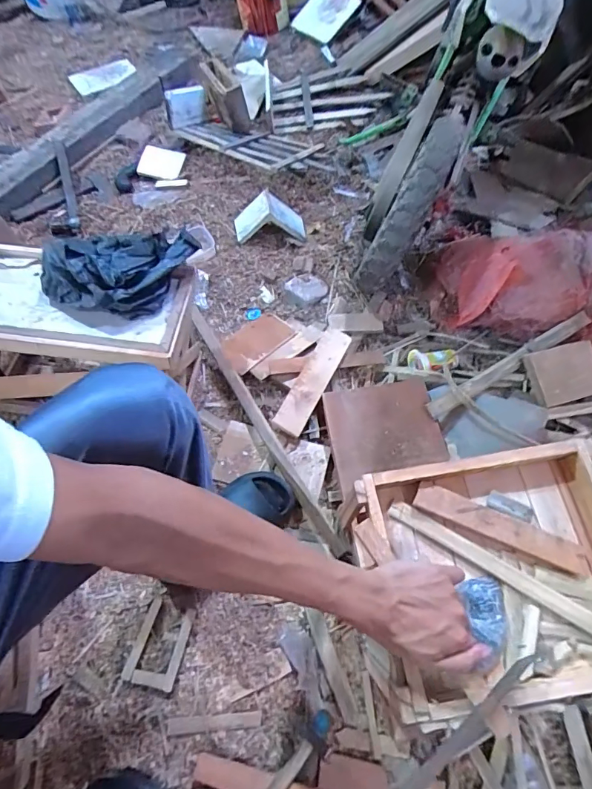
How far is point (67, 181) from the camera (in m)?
1.18
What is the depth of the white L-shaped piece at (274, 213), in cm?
107.8
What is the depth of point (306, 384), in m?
0.84
